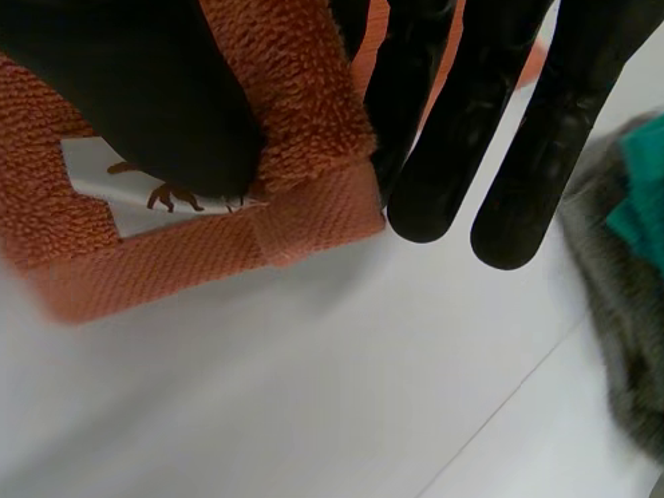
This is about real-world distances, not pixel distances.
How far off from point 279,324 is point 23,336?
0.260 ft

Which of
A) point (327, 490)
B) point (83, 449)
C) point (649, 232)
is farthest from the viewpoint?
point (649, 232)

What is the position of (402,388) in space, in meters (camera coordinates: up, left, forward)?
(-0.059, -0.029, 0.220)

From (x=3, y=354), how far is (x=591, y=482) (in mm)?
289

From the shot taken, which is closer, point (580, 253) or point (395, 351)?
point (395, 351)

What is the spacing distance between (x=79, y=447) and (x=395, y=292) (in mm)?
127

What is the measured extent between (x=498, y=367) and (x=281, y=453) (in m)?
0.117

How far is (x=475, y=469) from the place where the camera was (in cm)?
23.9

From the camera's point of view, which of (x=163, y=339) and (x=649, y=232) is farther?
(x=649, y=232)

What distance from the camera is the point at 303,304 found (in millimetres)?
197

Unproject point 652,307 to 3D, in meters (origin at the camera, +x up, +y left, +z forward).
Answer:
(-0.031, -0.171, 0.275)

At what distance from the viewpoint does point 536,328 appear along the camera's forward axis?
0.872 feet

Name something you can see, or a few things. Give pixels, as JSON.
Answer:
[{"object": "white label", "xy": [161, 192]}]

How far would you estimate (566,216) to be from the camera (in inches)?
11.17

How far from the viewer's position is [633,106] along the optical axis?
0.341 meters

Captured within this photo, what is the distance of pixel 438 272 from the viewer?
9.16 inches

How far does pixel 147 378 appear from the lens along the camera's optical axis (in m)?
0.168

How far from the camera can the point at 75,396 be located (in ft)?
0.519
